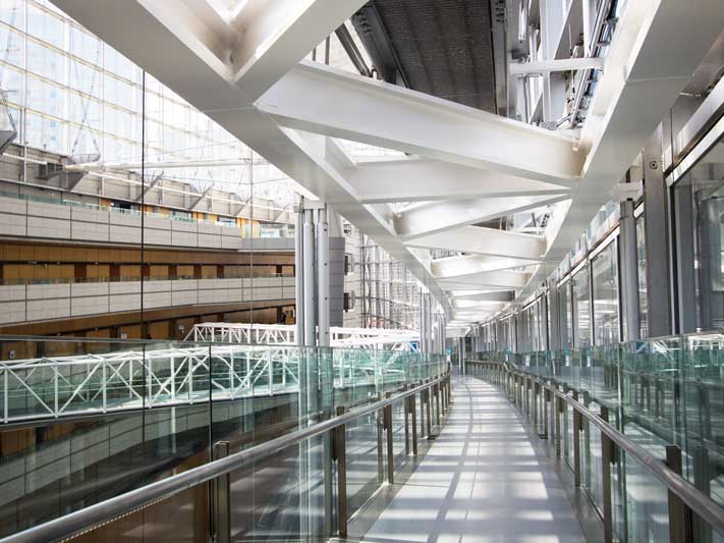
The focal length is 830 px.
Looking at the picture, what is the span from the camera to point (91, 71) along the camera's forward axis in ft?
15.2

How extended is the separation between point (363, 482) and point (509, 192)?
433 centimetres

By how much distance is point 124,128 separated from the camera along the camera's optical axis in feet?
16.5

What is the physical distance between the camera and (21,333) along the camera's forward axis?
3640mm

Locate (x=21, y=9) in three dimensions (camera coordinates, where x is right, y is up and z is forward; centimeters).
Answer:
(-161, 124, 395)

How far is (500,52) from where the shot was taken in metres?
7.81

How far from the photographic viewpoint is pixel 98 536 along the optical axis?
86.0 inches

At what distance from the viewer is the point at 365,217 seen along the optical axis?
10.9 meters

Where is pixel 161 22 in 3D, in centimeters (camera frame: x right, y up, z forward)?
(-97, 121, 405)

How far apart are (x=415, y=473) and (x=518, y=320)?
3023 cm

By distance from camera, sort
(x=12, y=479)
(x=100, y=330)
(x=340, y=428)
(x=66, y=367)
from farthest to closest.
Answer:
(x=340, y=428), (x=100, y=330), (x=66, y=367), (x=12, y=479)

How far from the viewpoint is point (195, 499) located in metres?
2.96

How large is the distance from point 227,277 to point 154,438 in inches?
181

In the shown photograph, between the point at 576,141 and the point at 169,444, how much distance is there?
20.6ft

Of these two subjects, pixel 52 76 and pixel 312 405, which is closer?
pixel 52 76

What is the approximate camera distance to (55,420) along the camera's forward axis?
2.19m

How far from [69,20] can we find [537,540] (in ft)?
13.4

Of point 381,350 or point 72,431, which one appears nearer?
point 72,431

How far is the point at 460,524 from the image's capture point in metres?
5.70

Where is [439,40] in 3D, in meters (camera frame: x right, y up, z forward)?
(0.68, 2.02, 7.31)

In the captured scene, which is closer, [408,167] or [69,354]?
[69,354]

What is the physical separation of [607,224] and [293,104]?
7646mm

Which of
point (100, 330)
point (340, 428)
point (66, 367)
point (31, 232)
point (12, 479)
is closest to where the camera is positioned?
point (12, 479)
